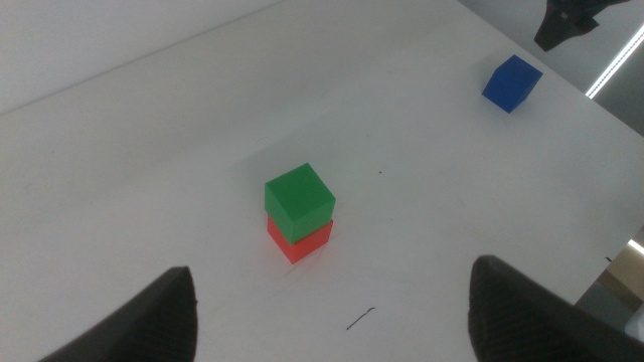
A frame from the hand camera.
The point at x=630, y=148 and the point at x=447, y=280: which one is nearer to the camera?
=> The point at x=447, y=280
The point at x=26, y=251 and the point at x=268, y=139: which one is nearer to the camera?
=> The point at x=26, y=251
The point at x=259, y=242 and the point at x=605, y=149: which one is nearer to the camera?
=> The point at x=259, y=242
How far is the point at x=630, y=148 from the point at x=26, y=251?
=> 0.783 m
I'd like to know the distance between the point at x=447, y=280 and the point at x=268, y=139.
=> 0.293 m
What's the 3D distance the point at x=259, y=242 to the point at x=605, y=149?
=> 0.500 m
